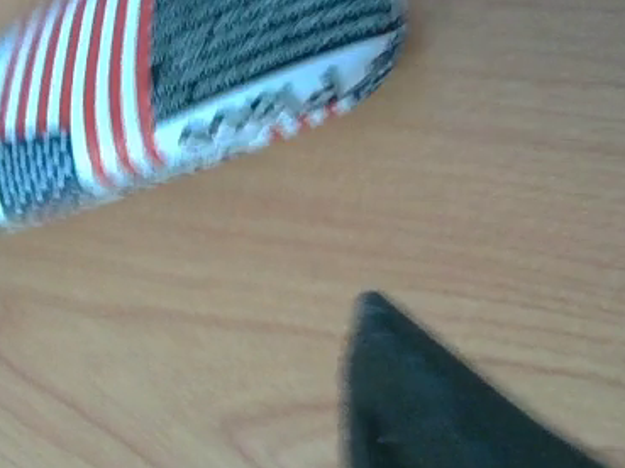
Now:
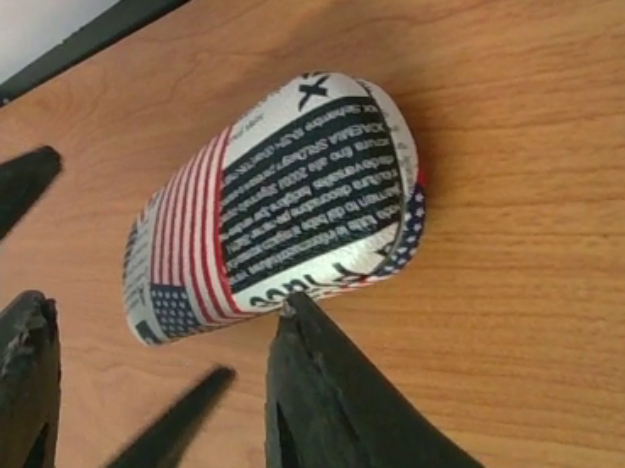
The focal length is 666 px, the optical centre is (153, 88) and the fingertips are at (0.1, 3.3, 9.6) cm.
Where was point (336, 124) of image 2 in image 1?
out of view
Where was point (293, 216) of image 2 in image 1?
[274, 22]
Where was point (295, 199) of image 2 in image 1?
[278, 4]
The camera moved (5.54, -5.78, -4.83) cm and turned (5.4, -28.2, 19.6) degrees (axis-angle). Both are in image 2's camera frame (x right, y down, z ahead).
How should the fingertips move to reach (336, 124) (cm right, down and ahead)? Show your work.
In image 1: out of view, so can't triangulate
Depth ≈ 17.5 cm
Right of the camera = (x - centre x) * depth / focal length = (336 - 153) * 17.5 / 666 = 4.8 cm
Down from the camera = (y - centre y) * depth / focal length = (124 - 88) * 17.5 / 666 = 0.9 cm
From the fingertips = (right, down, depth) - fingertips = (4.8, 0.9, 17.5) - (0.1, 3.3, 9.6) = (4.7, -2.4, 7.9) cm
Between the fingers? no
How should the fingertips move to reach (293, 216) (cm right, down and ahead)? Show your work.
In image 1: (274, 22)
Lens distortion: small
With the camera's turn undone = (274, 22) rotated by (-5.4, 28.2, -19.6) degrees = (643, -34)
Shift in x = 643 - 293 = 350 px
Pixels from centre = 643 - 153 = 490 px
Depth = (focal length * move right - pixels from centre * move ahead) / shift = (666 * 5.54 - 490 * (-4.83)) / 350 = (3689.64 - (-2366.7)) / 350 = 6056.34 / 350 = 17.3 cm
Right of the camera = (x - centre x) * depth / focal length = (293 - 153) * 17.3 / 666 = 3.6 cm
Down from the camera = (y - centre y) * depth / focal length = (216 - 88) * 17.3 / 666 = 3.3 cm
From the fingertips = (right, down, depth) - fingertips = (3.6, 3.3, 17.3) - (0.1, 3.3, 9.6) = (3.5, 0.0, 7.7) cm
Between the fingers? no
